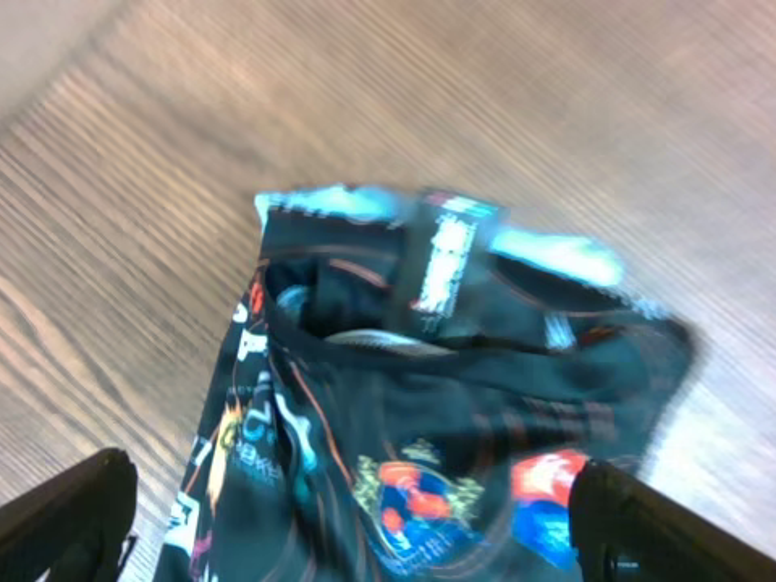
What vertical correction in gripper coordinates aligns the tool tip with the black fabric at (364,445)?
It's 53 millimetres down.
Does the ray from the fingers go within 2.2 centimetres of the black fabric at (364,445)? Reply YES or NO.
NO
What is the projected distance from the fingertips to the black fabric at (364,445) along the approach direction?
Around 66 millimetres forward.
